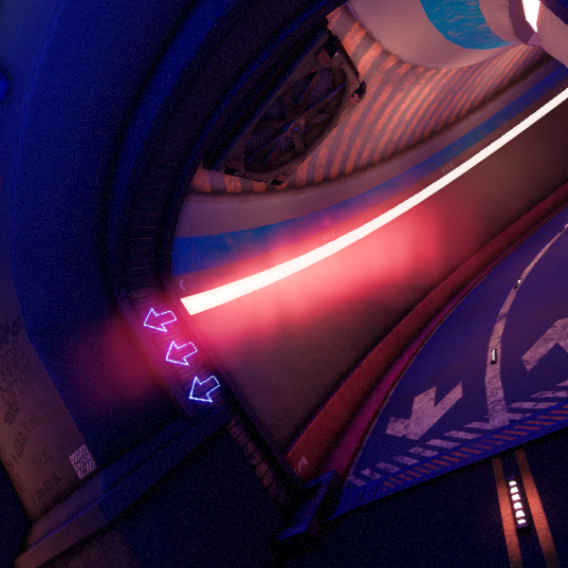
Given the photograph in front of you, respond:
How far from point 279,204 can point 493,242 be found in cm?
2152

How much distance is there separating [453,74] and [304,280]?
53.0 feet

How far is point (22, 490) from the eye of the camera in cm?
976

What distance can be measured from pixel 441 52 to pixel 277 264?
12.5 metres

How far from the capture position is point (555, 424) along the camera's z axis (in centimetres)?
692

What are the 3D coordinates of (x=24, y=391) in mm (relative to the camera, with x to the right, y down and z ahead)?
(-6956, 2883, 8889)

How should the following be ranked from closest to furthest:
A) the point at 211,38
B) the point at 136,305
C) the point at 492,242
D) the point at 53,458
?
the point at 211,38, the point at 53,458, the point at 136,305, the point at 492,242

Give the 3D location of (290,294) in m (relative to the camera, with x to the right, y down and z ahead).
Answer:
(0.32, 0.58, 19.20)

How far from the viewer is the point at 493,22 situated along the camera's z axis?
1172cm

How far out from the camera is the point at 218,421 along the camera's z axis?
33.1 feet

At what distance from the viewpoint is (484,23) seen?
12097 mm

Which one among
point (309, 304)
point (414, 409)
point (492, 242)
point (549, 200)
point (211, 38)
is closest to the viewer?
point (211, 38)

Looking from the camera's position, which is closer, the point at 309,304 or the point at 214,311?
the point at 214,311

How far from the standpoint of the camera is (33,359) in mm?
8462

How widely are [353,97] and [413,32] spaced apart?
2.78 m

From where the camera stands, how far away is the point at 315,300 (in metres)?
20.2

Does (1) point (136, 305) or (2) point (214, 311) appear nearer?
(1) point (136, 305)

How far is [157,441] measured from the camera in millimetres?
8913

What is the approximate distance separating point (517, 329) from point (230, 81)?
13.0 metres

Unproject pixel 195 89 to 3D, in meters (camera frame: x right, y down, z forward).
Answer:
(-2.51, -5.46, 9.33)

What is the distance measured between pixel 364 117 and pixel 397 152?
9.26 metres

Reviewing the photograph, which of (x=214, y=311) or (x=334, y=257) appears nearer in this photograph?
(x=214, y=311)

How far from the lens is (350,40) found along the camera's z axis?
12055 millimetres
